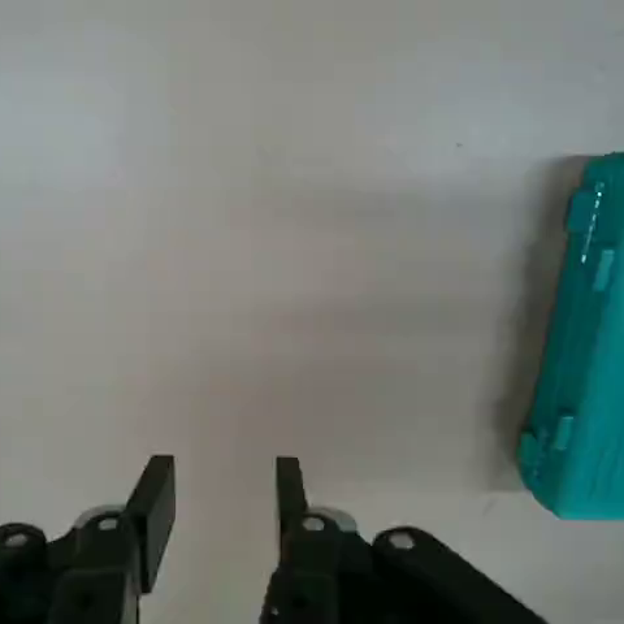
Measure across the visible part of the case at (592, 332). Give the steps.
Physical size ≈ 33.6 cm
Opposite edges: (592, 160), (592, 518)
Size in the image = 518 − 160 = 358 px
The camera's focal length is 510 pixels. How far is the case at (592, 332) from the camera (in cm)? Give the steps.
Depth = focal length × physical size / size in the image = 510 × 33.6 / 358 = 47.9 cm
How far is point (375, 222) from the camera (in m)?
0.459
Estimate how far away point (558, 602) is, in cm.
61.7
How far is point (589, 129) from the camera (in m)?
0.448
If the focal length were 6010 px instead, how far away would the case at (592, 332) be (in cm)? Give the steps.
Depth = focal length × physical size / size in the image = 6010 × 33.6 / 358 = 564.1 cm
